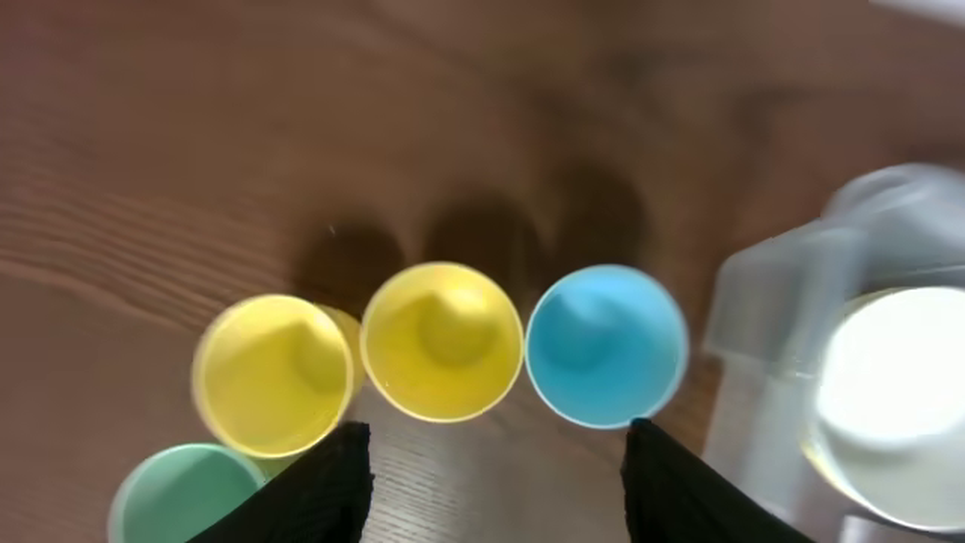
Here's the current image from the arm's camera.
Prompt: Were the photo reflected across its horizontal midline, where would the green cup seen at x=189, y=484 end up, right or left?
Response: Left.

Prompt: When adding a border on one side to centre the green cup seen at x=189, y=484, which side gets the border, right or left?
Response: Left.

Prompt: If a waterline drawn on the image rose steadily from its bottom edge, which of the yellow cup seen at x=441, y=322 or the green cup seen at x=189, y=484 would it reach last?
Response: The yellow cup.

